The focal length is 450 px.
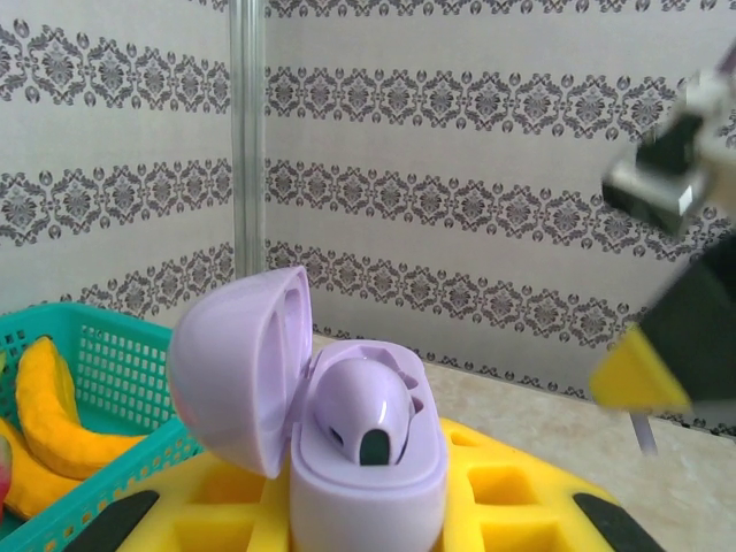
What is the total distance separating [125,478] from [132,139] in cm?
41.9

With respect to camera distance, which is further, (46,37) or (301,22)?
(301,22)

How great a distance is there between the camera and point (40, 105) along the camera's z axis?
0.437 m

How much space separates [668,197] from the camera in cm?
19.9

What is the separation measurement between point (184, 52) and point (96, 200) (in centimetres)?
23.1

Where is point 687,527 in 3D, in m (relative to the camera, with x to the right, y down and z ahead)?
(0.275, 0.208, 0.377)

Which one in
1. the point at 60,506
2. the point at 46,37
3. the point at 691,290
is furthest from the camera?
the point at 46,37

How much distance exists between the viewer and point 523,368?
0.651m

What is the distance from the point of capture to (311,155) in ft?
2.260

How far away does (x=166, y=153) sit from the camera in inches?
23.14

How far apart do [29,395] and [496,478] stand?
421 mm

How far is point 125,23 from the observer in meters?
0.501

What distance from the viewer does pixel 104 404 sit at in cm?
44.8

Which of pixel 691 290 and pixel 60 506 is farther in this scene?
pixel 60 506

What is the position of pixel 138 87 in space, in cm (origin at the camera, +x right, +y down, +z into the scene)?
(-26.3, -22.8, 53.2)

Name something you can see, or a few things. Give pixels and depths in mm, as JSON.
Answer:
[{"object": "open purple case", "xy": [366, 495], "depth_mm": 50}]

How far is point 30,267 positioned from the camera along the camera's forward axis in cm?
45.5

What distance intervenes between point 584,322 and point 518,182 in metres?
0.207
